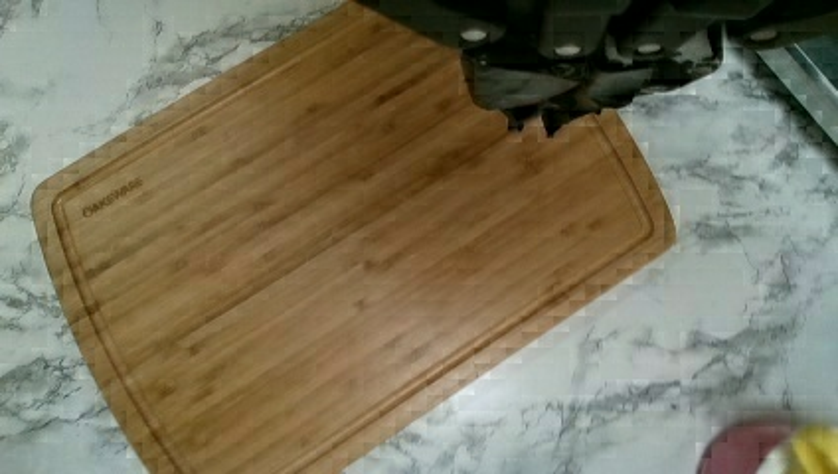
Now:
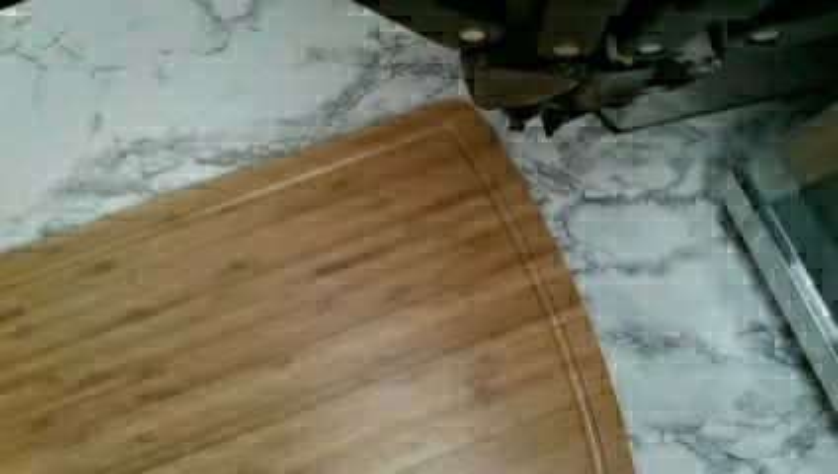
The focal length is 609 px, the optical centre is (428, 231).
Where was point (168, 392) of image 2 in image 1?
[280, 216]
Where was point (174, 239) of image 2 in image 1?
[253, 100]
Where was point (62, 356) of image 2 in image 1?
[184, 208]
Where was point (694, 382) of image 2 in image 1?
[696, 128]
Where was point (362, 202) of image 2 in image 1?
[400, 40]
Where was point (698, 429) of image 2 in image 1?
[707, 163]
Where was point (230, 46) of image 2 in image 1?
out of view
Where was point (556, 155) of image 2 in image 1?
out of view
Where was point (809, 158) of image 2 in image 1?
out of view
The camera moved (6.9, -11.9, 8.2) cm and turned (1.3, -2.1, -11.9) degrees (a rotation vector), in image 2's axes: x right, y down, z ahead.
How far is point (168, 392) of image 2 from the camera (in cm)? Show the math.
In image 1: (280, 216)
Lens distortion: small
Without the rotation = (280, 216) rotated by (-1.3, 2.1, 11.9) degrees = (308, 202)
Disparity in y = 202 - 392 = -190 px
Pixels from centre = 202 - 231 = -29 px
Depth = (focal length * move down - pixels from centre * move ahead) / disparity = (609 * (-11.9) - (-29) * 8.2) / (-190) = (-7247.1 - (-237.8)) / (-190) = -7009.3 / (-190) = 36.9 cm
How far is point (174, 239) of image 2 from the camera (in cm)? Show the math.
In image 1: (253, 100)
Lens distortion: small
Without the rotation = (253, 100) rotated by (-1.3, 2.1, 11.9) degrees = (306, 85)
Disparity in y = 85 - 239 = -154 px
Pixels from centre = 85 - 231 = -146 px
Depth = (focal length * move down - pixels from centre * move ahead) / disparity = (609 * (-11.9) - (-146) * 8.2) / (-154) = (-7247.1 - (-1197.2)) / (-154) = -6049.9 / (-154) = 39.3 cm
